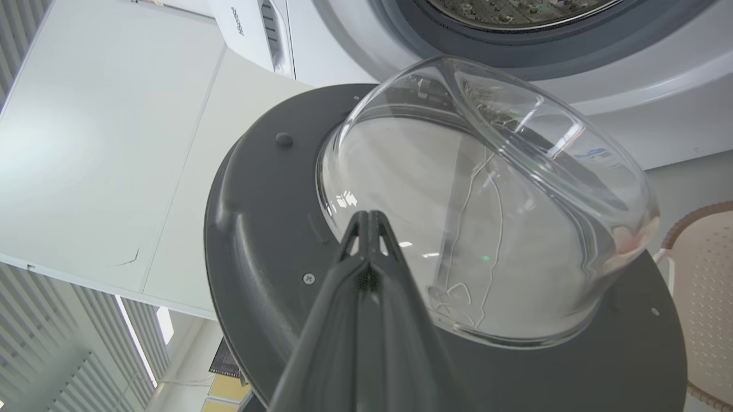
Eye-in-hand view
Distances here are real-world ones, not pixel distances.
Question: need distance pixel x=162, y=179 to pixel x=295, y=37
Roughly is fine.
Answer: Somewhere around 95 cm.

Question: From this vantage point, how far off is pixel x=162, y=179? Roughly is fine.
Answer: It's about 106 cm away.

Question: Checking: how far is pixel x=138, y=260 from my camera right now? Roughly is fine.
Answer: Estimated at 99 cm.

Question: between pixel x=295, y=37 and pixel x=131, y=253 which is further from camera
Answer: I'd go with pixel x=131, y=253.

Question: Based on this photo, what's the distance between pixel x=131, y=253 and pixel x=138, y=260? Roughly is fine.
Answer: Just about 3 cm.

Question: How much distance separates the camera from pixel x=343, y=66? Roughly is fine.
Answer: It's 44 cm away.

Question: So how far away from us is pixel x=536, y=36 in this picture? Roughly is fine.
Answer: The camera is 40 cm from pixel x=536, y=36.

